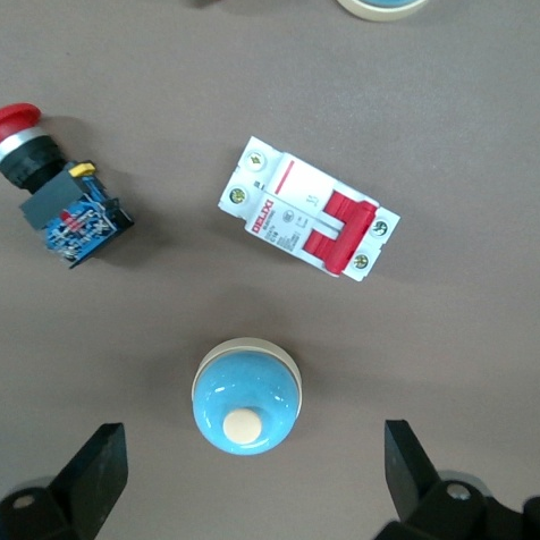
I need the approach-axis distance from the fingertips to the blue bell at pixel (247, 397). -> That'd be 6.4cm.
